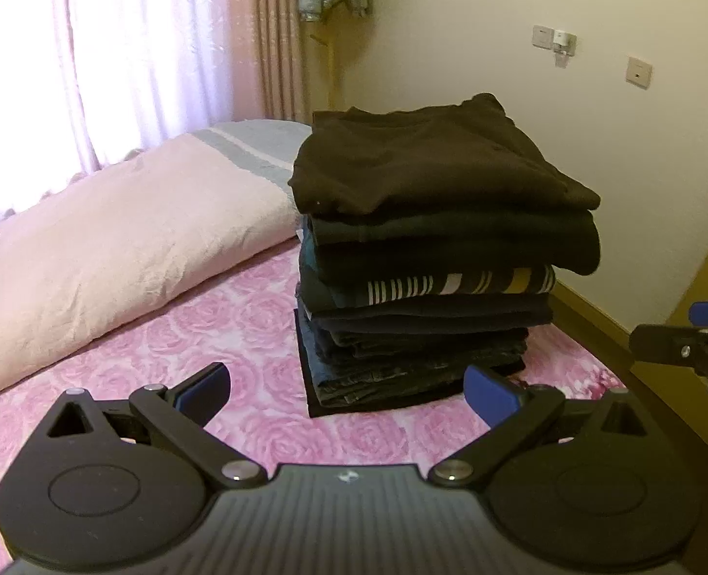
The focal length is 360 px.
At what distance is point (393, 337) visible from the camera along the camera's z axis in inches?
18.76

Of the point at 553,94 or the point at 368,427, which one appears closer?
the point at 368,427

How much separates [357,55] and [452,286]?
6.506ft

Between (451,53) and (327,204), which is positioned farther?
(451,53)

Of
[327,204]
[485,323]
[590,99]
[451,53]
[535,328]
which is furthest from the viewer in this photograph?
[451,53]

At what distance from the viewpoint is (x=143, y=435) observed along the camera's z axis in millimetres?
79

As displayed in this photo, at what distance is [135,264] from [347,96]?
1.838 meters

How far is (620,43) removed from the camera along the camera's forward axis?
0.855 meters

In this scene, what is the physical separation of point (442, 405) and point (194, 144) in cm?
118.1

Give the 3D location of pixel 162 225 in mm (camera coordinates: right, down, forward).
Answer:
(-466, -150, 787)

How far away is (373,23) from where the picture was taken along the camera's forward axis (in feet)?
5.355

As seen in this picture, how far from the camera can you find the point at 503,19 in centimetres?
117.2

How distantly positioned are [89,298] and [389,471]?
0.829 meters

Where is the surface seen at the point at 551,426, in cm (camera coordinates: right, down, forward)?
(4.9, 3.5, 7.6)

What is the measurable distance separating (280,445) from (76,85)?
61.38 inches

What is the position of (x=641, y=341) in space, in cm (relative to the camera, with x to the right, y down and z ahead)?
(17.0, 3.3, 16.4)

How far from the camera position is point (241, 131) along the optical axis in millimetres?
1233

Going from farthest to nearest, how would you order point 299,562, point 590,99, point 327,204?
1. point 590,99
2. point 327,204
3. point 299,562

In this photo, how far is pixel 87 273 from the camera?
678 mm

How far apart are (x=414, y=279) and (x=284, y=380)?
1.135ft

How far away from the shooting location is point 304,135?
1.163m

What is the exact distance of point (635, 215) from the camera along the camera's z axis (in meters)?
1.190

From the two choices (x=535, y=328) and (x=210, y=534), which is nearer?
(x=210, y=534)
